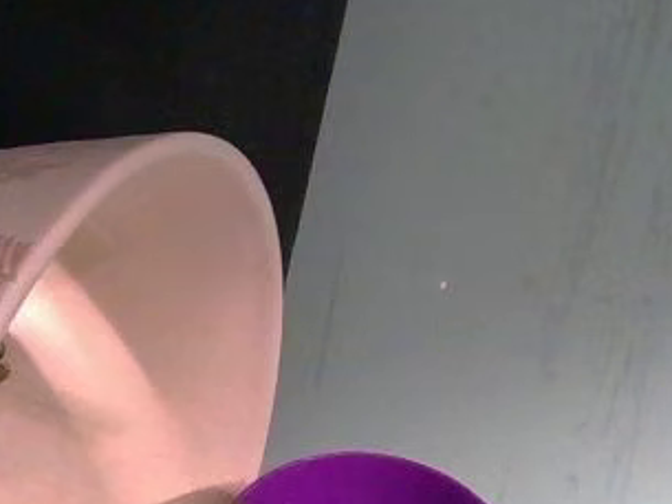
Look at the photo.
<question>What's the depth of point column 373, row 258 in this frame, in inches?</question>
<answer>30 in</answer>
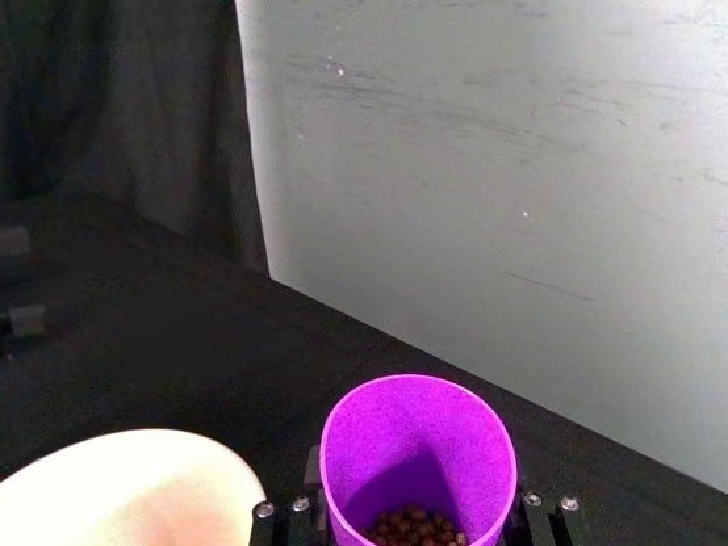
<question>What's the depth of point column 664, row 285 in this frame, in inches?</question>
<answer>23 in</answer>
